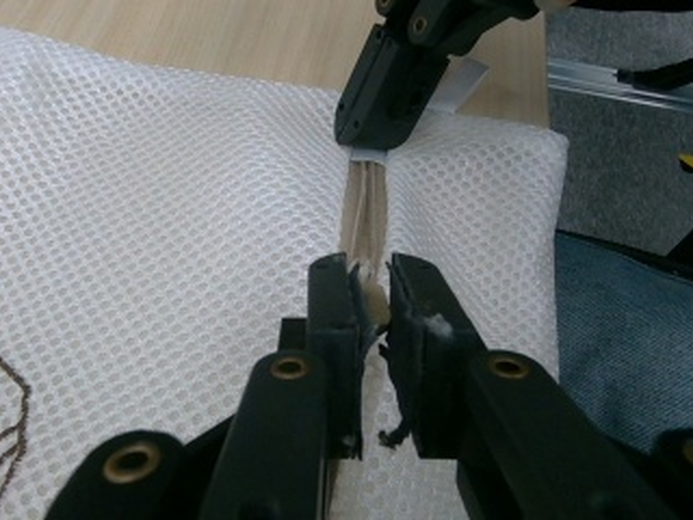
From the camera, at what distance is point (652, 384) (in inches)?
7.42

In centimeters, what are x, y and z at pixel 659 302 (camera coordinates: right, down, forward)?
(14.0, 1.9, 21.4)

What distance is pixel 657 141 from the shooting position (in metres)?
1.104

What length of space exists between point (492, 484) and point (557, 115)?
120.4 cm

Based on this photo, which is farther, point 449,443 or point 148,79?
point 148,79

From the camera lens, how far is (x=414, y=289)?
0.281ft

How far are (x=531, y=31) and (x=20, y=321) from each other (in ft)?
0.769

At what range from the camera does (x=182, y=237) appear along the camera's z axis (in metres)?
0.156

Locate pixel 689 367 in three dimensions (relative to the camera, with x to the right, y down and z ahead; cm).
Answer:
(13.5, 4.2, 18.9)

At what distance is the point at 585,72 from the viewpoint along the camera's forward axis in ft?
3.858

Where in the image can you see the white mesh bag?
(111, 217)

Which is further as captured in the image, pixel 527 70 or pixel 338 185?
pixel 527 70

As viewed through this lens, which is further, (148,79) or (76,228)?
(148,79)

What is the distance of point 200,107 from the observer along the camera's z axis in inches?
7.03

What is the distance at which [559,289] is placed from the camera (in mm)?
218

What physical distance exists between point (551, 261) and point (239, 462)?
0.434 ft

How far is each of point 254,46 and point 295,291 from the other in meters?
0.117

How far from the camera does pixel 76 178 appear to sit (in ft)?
0.528
